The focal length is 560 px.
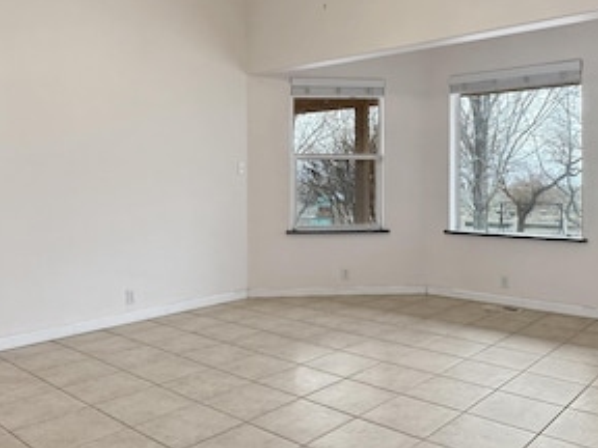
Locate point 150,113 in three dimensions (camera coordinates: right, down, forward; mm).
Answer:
(-1198, -930, 4697)

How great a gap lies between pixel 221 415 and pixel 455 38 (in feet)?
9.49

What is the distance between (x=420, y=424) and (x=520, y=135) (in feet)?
10.3

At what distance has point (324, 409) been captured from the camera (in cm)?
289

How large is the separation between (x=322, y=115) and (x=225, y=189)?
121 centimetres

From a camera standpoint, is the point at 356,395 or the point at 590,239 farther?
the point at 590,239

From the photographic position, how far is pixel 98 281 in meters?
4.49

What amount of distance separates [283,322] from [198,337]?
2.31ft

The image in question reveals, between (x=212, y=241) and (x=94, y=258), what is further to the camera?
(x=212, y=241)

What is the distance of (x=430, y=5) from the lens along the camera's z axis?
3.92 meters

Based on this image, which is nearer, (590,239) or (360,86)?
(590,239)

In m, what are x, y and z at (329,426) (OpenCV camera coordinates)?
(0.16, 0.94, 2.69)

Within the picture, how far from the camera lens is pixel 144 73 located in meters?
4.64

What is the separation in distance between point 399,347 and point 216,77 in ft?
9.64

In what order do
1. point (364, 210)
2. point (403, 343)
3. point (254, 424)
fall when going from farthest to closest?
point (364, 210), point (403, 343), point (254, 424)

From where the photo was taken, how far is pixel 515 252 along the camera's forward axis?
15.9 feet

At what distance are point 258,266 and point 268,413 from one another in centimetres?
271

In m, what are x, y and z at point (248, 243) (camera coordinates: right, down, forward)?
(-0.46, 0.17, 5.50)

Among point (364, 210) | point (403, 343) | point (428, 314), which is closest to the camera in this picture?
point (403, 343)

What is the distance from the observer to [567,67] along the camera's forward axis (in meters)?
4.37

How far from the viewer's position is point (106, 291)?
455 cm

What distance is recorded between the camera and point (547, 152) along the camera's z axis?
4.69 metres

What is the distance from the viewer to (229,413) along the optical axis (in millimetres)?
2873
